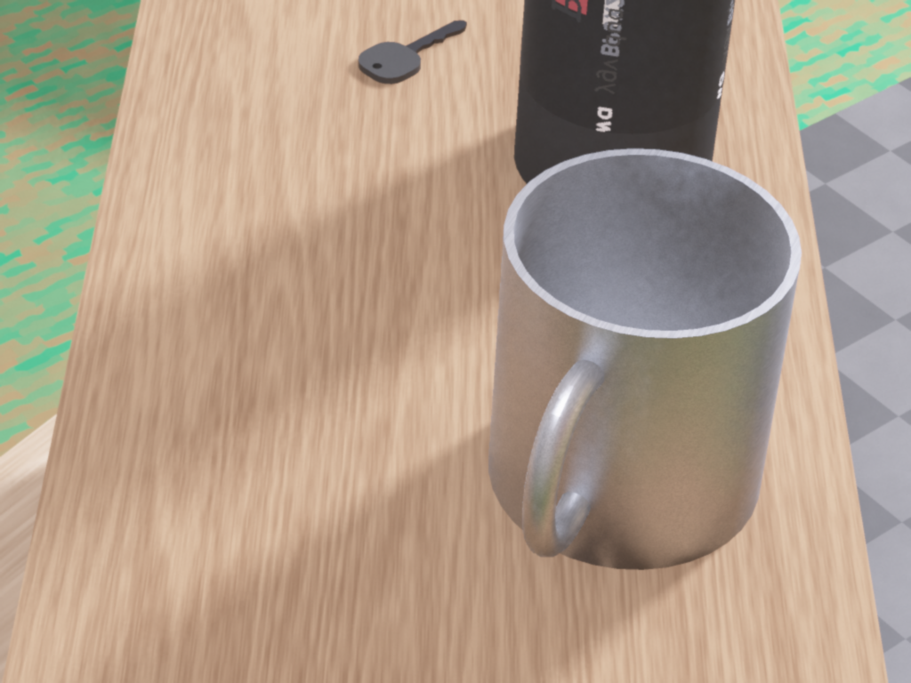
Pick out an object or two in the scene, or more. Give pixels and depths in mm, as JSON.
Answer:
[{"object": "mug", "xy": [634, 389], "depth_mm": 686}]

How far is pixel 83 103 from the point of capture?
2.79 m

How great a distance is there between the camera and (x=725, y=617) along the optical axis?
0.72m

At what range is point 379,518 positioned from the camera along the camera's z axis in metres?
0.75

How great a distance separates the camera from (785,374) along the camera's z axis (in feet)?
2.65

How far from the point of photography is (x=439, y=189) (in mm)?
878

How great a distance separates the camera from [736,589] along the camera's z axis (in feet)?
2.40

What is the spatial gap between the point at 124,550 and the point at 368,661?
89 mm

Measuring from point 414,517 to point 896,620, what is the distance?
41.5 cm

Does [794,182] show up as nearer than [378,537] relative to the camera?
No

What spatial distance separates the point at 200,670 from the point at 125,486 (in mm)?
82

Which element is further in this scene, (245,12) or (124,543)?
(245,12)

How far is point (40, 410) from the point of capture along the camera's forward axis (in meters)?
2.40

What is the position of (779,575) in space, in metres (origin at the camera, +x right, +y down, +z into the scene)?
(0.102, 0.074, 0.738)

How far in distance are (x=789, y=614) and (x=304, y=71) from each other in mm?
326

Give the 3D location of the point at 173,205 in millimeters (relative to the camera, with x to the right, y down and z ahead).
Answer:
(-104, -50, 865)

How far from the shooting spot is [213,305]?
2.704ft

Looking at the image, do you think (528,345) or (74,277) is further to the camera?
(74,277)
